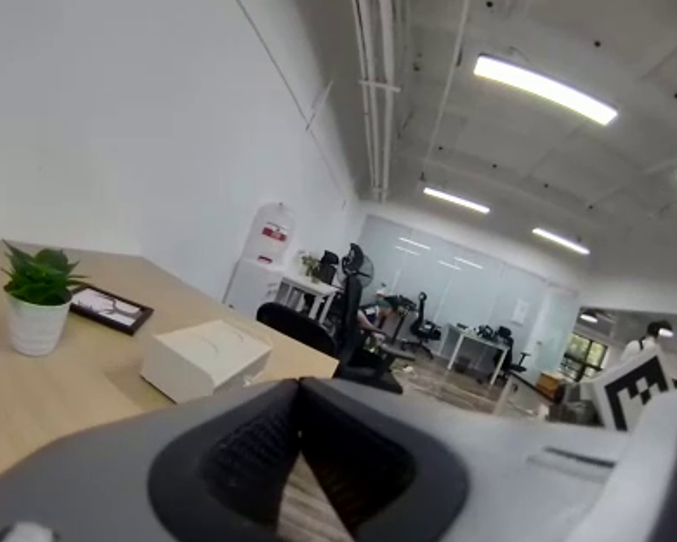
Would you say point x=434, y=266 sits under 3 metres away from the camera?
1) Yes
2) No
2)
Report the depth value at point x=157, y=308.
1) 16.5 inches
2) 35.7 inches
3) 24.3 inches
3)
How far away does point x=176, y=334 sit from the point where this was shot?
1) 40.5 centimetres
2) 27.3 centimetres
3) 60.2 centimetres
1)
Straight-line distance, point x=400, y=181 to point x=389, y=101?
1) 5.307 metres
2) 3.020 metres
2)
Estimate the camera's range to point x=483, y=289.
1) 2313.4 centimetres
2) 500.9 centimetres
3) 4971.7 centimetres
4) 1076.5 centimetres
2)
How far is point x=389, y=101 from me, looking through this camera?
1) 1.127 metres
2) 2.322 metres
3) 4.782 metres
2)
